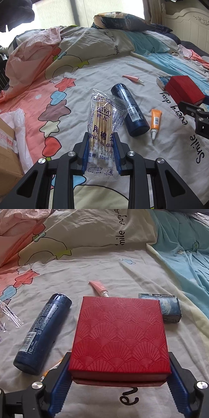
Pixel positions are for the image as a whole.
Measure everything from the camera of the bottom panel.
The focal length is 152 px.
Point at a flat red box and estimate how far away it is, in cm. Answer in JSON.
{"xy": [119, 335], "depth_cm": 10.5}
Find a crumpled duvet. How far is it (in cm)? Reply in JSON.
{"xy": [69, 221], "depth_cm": 38.6}
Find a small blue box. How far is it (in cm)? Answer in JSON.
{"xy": [169, 305], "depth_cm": 21.7}
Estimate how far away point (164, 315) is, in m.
0.210
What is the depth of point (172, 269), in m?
0.306
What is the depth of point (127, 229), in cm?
40.9
